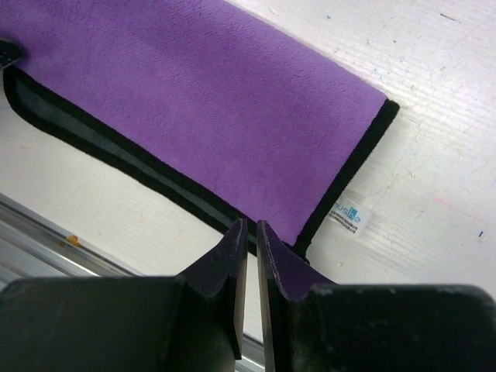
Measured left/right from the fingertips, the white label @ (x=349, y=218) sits seventy-one millimetres to the right.
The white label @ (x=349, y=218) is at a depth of two hundred twenty-two millimetres.
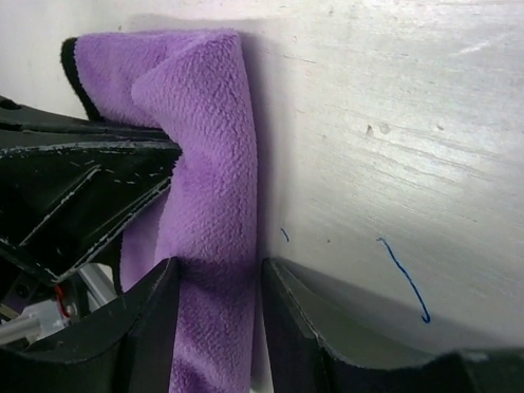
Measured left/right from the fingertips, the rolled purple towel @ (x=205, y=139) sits five millimetres to the left.
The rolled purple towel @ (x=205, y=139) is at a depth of one hundred thirty-two millimetres.
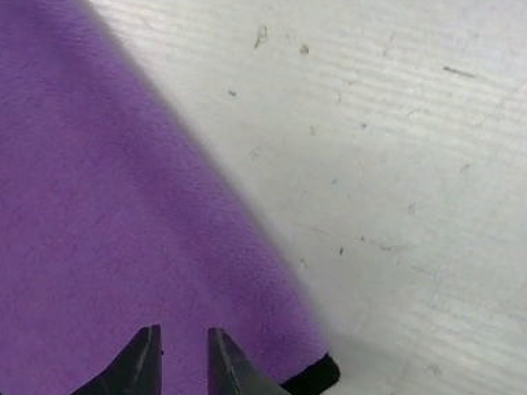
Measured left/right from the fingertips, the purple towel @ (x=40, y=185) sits fifty-six millimetres to the left.
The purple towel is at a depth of two hundred nine millimetres.
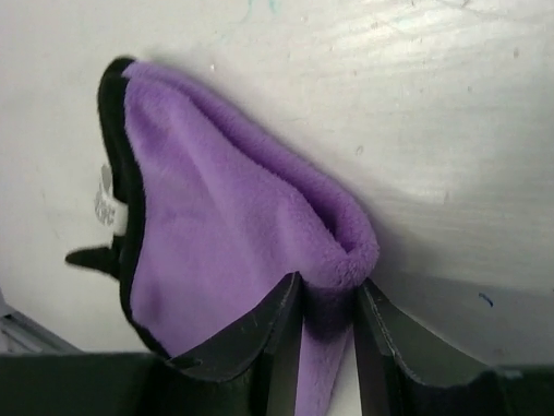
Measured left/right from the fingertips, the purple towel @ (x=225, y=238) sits forty-four millimetres to the left.
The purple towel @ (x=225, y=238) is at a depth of one hundred eighty-four millimetres.
